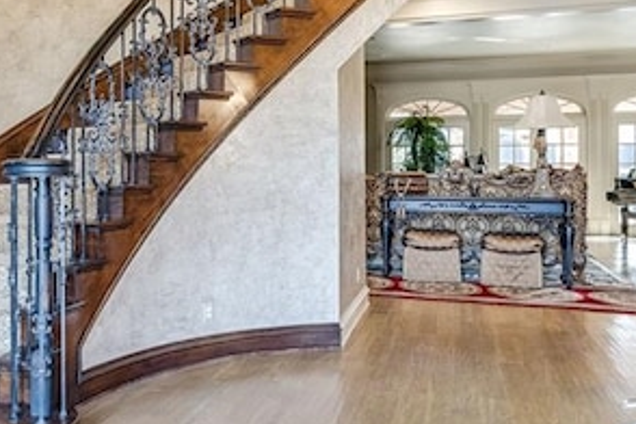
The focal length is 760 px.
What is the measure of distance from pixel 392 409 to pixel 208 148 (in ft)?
5.65

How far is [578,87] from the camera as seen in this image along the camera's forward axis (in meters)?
13.3

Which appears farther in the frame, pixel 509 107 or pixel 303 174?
pixel 509 107

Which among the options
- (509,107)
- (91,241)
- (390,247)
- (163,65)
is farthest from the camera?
(509,107)

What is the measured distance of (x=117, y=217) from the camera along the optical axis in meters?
3.81

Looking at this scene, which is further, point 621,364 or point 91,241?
point 621,364

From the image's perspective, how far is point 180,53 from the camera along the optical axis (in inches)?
170

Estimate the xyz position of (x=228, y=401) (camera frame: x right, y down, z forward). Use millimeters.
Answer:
(-453, 935, 3756)

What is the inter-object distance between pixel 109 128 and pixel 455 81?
10145mm

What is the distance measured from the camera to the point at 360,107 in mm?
5810

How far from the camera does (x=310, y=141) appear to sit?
465cm

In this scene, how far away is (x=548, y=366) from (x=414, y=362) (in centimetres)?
75

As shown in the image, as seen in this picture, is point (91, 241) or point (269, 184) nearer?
point (91, 241)

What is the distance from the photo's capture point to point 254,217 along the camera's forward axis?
15.1ft

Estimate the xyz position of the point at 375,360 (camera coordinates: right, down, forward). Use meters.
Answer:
(0.32, 0.87, 4.62)

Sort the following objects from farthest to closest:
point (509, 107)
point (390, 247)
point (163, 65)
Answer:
point (509, 107) > point (390, 247) > point (163, 65)

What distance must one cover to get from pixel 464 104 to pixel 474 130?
0.49 meters

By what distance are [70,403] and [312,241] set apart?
1.97 meters

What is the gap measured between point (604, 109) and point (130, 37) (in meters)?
10.0

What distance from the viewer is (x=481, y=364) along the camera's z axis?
4.61 meters

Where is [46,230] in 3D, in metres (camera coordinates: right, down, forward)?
(-1.09, 0.07, 2.91)

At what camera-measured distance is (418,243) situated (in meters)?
7.66

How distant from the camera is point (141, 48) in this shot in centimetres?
458
